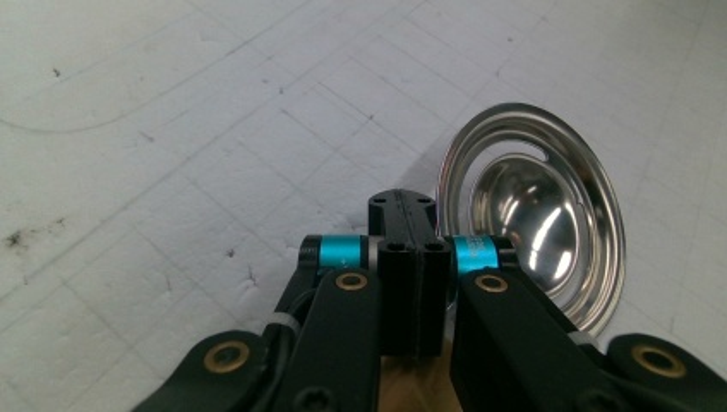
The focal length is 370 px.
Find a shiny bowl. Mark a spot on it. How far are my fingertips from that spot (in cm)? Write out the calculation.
Where the fingertips would meet: pixel (395, 230), depth: about 11.4 cm
Shiny bowl: pixel (523, 189), depth: about 11.0 cm
Forward = object depth - fingertip depth = 11.0 - 11.4 = -0.4 cm
Right of the fingertips: about 3.8 cm
Down from the fingertips: about -1.2 cm
Straight-line distance = sqrt(forward^2 + right^2 + down^2) = sqrt((-0.4)^2 + 3.8^2 + (-1.2)^2) = 4.0 cm
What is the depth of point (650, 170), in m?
0.149
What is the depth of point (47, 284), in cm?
9.1
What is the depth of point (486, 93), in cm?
15.2
